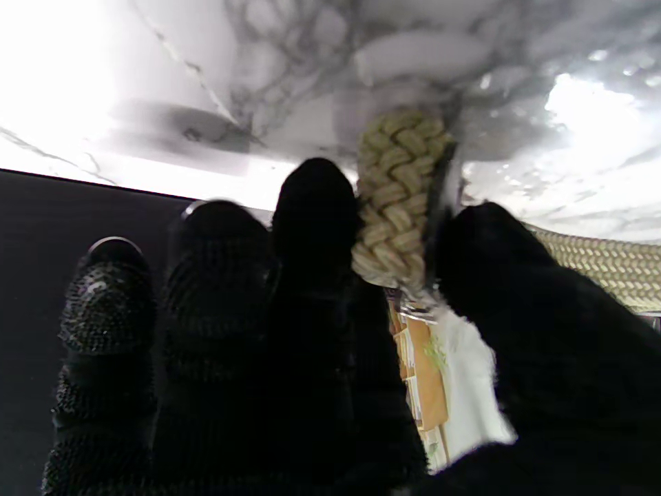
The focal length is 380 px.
Depth of the spot at (12,280) from the viewer? Tell me briefly.
=> Around 0.121m.
How far is the spot at (7,185) from me, looking through this camera? Tell me briefly.
=> Roughly 0.122m.
How much distance separates the camera from the spot at (518,145)? Tell me briefly.
=> Approximately 0.098m.
Which is the far one, the spot at (85,80) or the spot at (424,412)? Tell me briefly.
=> The spot at (424,412), I'd say.
Guess how far the tan braided belt @ (396,200) is from the lens. Answer in a sentence.
=> I'd say 0.076m.
